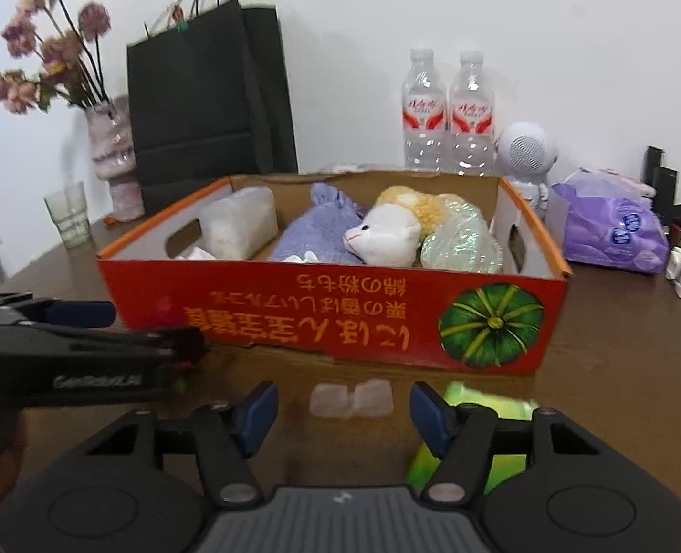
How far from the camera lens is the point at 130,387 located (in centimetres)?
11.0

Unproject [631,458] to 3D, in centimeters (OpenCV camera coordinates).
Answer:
(16.0, 9.5, 12.5)

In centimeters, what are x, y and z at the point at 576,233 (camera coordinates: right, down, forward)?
(23.4, -4.8, 29.7)

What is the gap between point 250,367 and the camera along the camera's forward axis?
0.726 feet

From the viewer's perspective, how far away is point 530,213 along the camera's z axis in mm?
241

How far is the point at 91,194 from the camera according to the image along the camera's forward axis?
744 mm

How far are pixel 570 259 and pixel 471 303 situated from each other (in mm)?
220

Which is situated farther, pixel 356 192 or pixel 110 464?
pixel 356 192

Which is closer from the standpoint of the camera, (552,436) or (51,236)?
(552,436)

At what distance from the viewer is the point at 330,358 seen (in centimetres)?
22.4

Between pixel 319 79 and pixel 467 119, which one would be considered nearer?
pixel 467 119

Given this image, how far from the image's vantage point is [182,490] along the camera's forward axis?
50 mm

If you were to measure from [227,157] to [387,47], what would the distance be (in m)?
0.280

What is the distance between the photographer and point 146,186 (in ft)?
1.741

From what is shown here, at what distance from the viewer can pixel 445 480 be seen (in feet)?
0.188

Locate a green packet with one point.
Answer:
(488, 401)

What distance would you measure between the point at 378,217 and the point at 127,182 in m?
0.509

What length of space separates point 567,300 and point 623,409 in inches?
4.83
